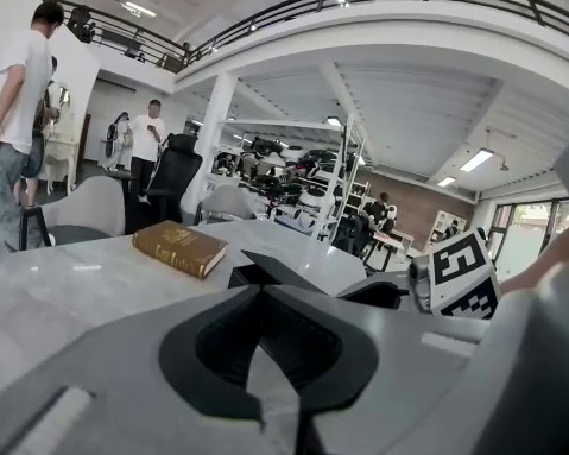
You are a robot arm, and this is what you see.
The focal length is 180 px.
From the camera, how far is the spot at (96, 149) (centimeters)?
approx. 286.8 cm
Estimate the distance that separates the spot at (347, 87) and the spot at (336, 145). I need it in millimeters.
approx. 1180 mm
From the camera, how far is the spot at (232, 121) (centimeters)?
approx. 213.1 cm
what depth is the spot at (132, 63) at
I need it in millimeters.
approx. 2070 mm
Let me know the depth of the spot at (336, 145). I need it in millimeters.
approx. 2083 mm
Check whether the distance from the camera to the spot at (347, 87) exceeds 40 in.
yes
